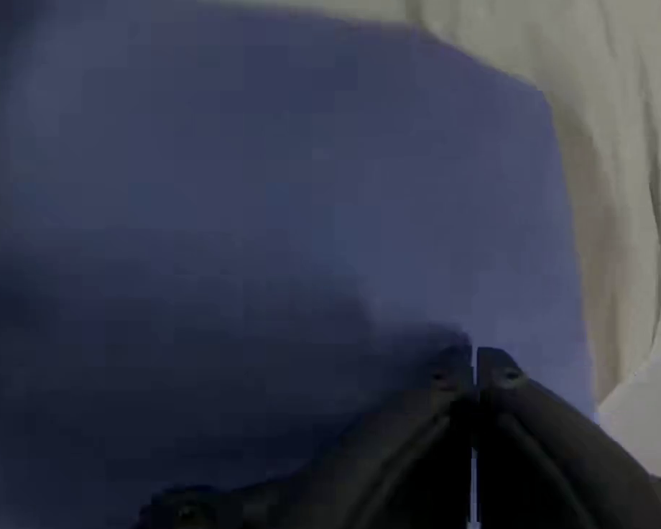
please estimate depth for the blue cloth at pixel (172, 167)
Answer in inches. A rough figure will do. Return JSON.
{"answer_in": 4}

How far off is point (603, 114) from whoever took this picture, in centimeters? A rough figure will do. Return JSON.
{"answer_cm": 21}

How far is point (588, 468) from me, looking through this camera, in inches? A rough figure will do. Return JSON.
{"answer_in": 2}

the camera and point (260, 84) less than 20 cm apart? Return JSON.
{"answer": true}

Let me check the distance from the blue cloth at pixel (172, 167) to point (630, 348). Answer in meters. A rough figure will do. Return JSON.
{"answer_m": 0.25}

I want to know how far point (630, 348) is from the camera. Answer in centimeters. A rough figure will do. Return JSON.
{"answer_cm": 20}

